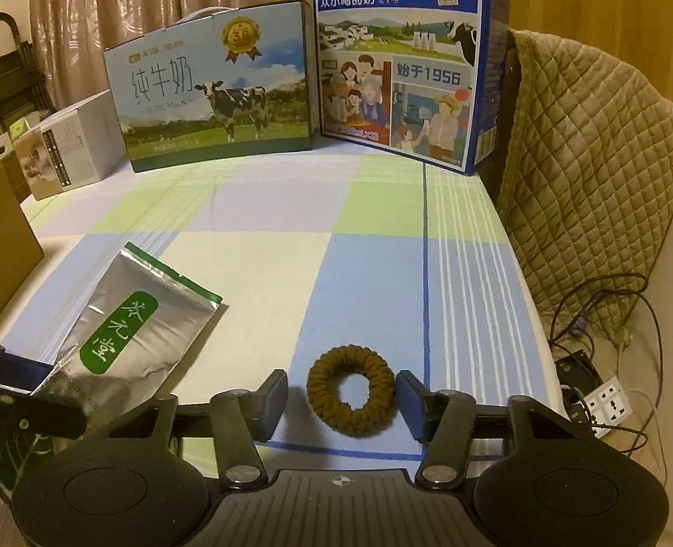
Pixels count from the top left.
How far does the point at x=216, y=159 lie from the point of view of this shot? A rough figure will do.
approx. 417 millimeters
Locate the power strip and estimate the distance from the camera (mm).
x=607, y=403, 357 millimeters
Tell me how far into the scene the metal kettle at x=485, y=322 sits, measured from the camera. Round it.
not in view
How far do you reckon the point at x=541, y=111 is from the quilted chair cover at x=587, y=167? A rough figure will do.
approx. 115 millimeters
